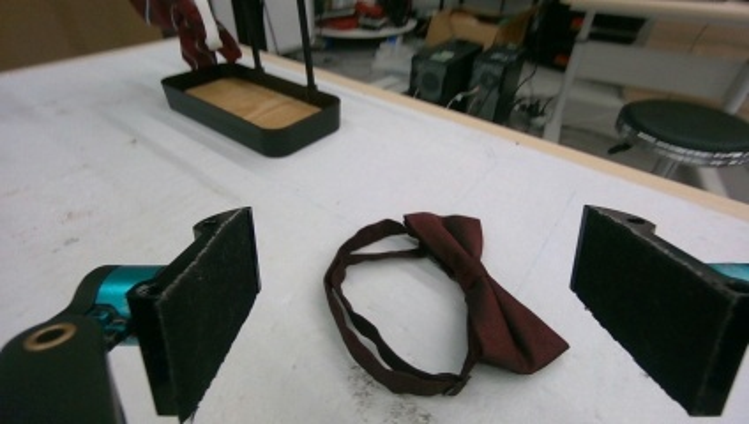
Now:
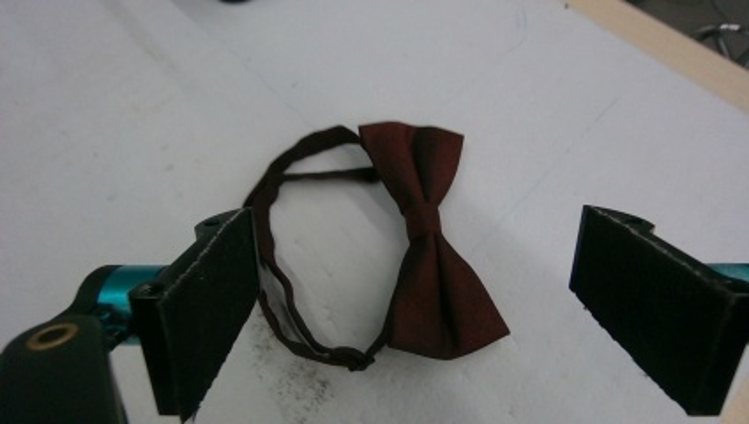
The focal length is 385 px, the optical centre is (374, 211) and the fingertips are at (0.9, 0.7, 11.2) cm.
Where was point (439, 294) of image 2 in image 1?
[504, 319]
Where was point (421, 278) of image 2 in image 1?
[487, 305]
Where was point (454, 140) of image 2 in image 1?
[474, 222]
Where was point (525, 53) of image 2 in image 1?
[501, 171]
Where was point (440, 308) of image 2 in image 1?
[508, 330]
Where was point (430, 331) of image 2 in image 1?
[508, 346]
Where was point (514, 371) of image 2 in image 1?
[585, 382]
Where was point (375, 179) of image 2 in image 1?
[422, 254]
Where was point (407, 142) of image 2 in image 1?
[441, 224]
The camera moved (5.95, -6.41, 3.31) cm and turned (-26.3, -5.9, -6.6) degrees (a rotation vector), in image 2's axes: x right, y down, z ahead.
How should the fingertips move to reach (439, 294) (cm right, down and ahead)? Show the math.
Match in image 1: (504, 319)
Lens distortion: small
Corrected for the turn = (504, 319) rotated by (26.3, 5.9, 6.6) degrees = (542, 156)
Disparity in y = 156 − 294 = -138 px
Pixels from centre = 156 − 211 = -55 px
Depth = (focal length × move down − pixels from centre × move ahead) / disparity = (385 × (-6.41) − (-55) × 3.31) / (-138) = (-2467.85 − (-182.05)) / (-138) = -2285.8 / (-138) = 16.6 cm
Right of the camera = (x − centre x) × depth / focal length = (439 − 374) × 16.6 / 385 = 2.8 cm
Down from the camera = (y − centre y) × depth / focal length = (294 − 211) × 16.6 / 385 = 3.6 cm
Offset = (right, down, depth) − fingertips = (2.8, 3.6, 16.6) − (0.9, 0.7, 11.2) = (1.9, 2.9, 5.4) cm
Is that point where the fingertips would close? no
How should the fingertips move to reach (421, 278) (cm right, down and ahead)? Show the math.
Match in image 1: (487, 305)
Lens distortion: small
Corrected for the turn = (487, 305) rotated by (26.3, 5.9, 6.6) degrees = (529, 141)
Disparity in y = 141 − 278 = -137 px
Pixels from centre = 141 − 211 = -70 px
Depth = (focal length × move down − pixels from centre × move ahead) / disparity = (385 × (-6.41) − (-70) × 3.31) / (-137) = (-2467.85 − (-231.7)) / (-137) = -2236.15 / (-137) = 16.3 cm
Right of the camera = (x − centre x) × depth / focal length = (421 − 374) × 16.3 / 385 = 2.0 cm
Down from the camera = (y − centre y) × depth / focal length = (278 − 211) × 16.3 / 385 = 2.8 cm
Offset = (right, down, depth) − fingertips = (2.0, 2.8, 16.3) − (0.9, 0.7, 11.2) = (1.1, 2.1, 5.1) cm
Is that point where the fingertips would close? no
